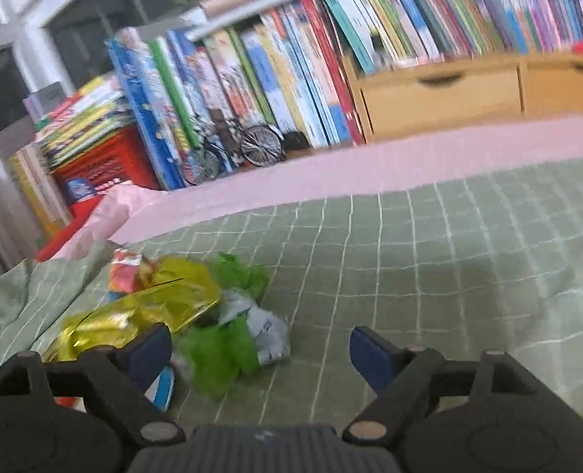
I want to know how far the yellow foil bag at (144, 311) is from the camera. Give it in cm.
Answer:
The z-distance from the camera to the yellow foil bag at (144, 311) is 22.3 centimetres.
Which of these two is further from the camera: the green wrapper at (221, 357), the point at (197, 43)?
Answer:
Between the green wrapper at (221, 357) and the point at (197, 43), the one lying at greater depth is the point at (197, 43).
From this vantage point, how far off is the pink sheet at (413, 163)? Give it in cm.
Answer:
The pink sheet at (413, 163) sits 39.0 centimetres from the camera.
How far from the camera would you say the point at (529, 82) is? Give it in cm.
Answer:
The camera is separated from the point at (529, 82) by 37.5 centimetres.
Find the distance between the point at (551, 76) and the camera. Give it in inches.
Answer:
Looking through the camera, the point at (551, 76) is about 14.1 inches away.
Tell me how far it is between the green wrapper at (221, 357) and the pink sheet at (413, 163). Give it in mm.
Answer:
Taking depth into account, the green wrapper at (221, 357) and the pink sheet at (413, 163) are 304 millimetres apart.
